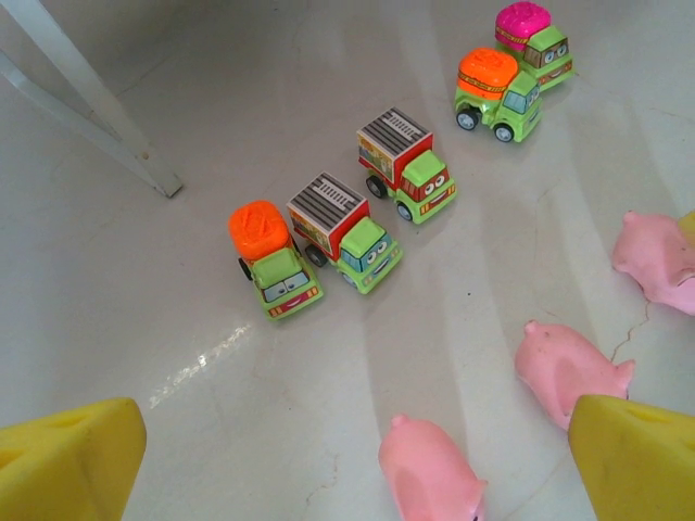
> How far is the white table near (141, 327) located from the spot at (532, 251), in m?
Around 0.201 m.
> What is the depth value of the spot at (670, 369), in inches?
It's about 6.9 in away.
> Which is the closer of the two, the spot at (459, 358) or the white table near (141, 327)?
The spot at (459, 358) is in front.
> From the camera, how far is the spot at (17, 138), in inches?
I'd say 12.1 in.
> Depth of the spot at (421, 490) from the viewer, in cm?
14.4 cm, roughly.
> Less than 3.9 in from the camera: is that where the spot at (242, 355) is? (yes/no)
no
